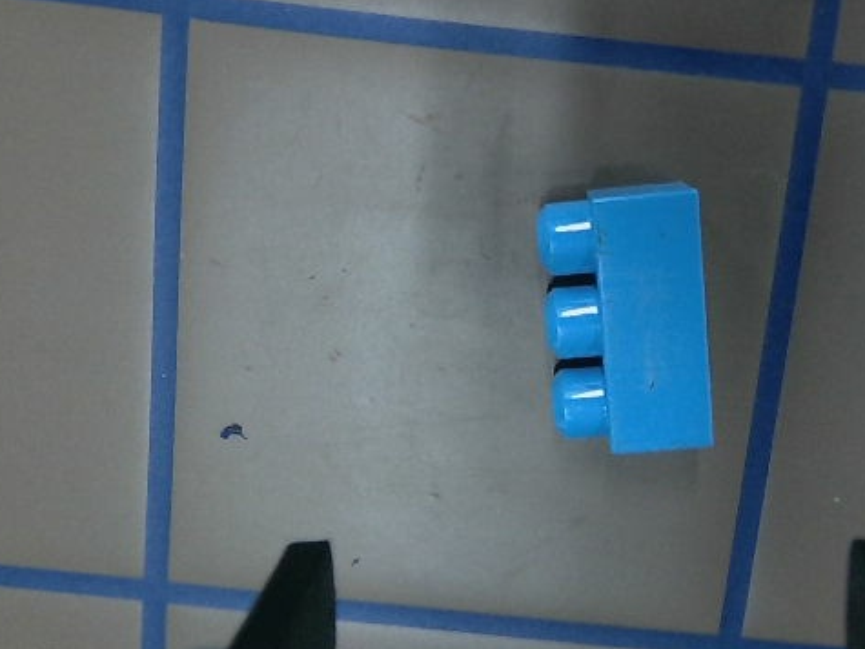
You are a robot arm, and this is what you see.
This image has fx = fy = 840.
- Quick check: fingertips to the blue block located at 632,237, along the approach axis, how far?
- 141 mm
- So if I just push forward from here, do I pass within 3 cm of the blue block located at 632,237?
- no
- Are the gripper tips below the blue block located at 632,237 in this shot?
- yes
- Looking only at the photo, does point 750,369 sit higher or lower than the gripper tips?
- higher
